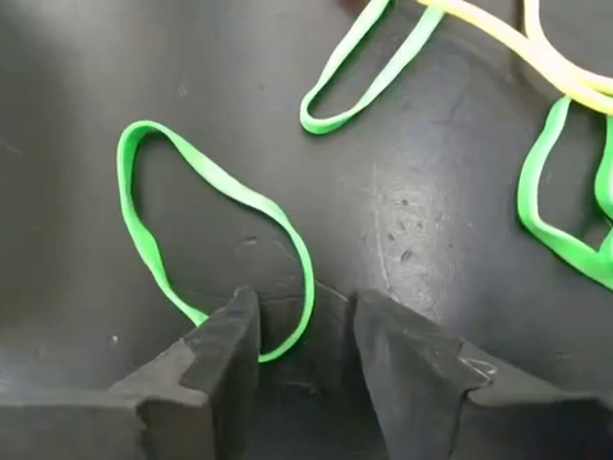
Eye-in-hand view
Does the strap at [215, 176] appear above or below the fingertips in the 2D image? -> above
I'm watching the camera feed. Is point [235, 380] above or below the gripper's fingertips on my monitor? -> below
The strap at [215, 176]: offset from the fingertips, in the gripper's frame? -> 2.5 centimetres to the left, 3.2 centimetres up, 1.3 centimetres forward
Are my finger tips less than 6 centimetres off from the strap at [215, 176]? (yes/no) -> yes
